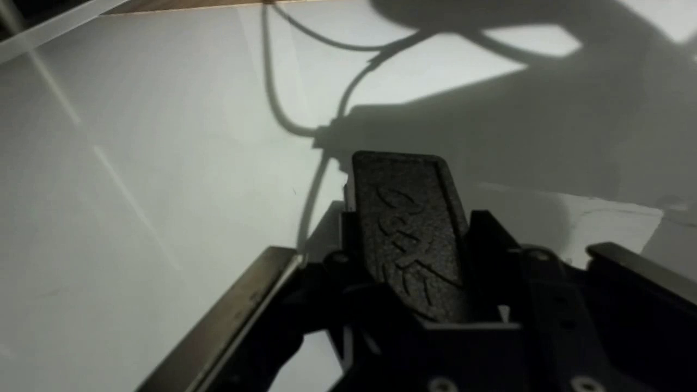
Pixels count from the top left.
> What distance separates the point at (68,231) from the camera? Use centimeters. Leave out the unit.
23.7
> I'm trying to figure out if the point at (225,110) or the eraser seen at (402,202) is closer to the camera. Which?
eraser seen at (402,202)
> From the point at (224,179), how far is the eraser seen at (402,202)? Use centimeters. Leave out the unit.
13.0
> camera to the point at (377,252) distance pls
Use centimeters. Leave out the unit.
15.0
> At what distance from the camera does the point at (192,376) appear? Use centimeters. Leave out the unit.
7.9
> Who's closer to the camera, the point at (224,179) or the point at (104,285)?
point at (104,285)
> what is distance between the point at (377,252) and the point at (89,263)
Use centimeters. Leave out the unit.
17.3
